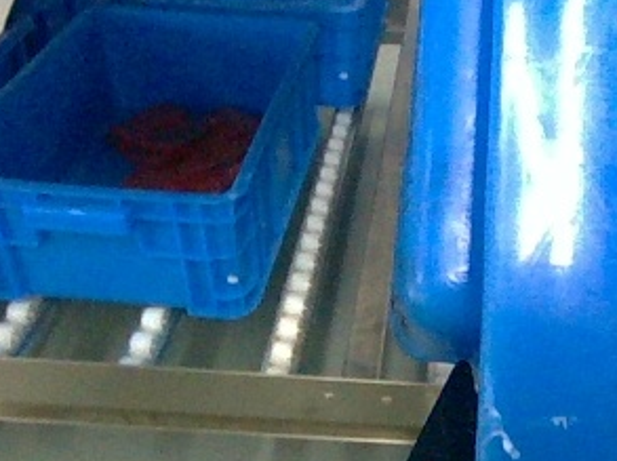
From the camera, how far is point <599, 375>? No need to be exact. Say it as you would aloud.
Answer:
Sixty-three millimetres
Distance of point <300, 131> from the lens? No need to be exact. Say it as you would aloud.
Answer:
One thousand one hundred sixty-seven millimetres
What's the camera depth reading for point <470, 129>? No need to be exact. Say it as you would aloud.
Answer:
Seventy-four millimetres
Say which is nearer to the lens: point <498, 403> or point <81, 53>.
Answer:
Point <498, 403>
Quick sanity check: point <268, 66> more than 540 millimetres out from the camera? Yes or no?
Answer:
Yes
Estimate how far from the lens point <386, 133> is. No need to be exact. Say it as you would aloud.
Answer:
One thousand two hundred twenty-three millimetres
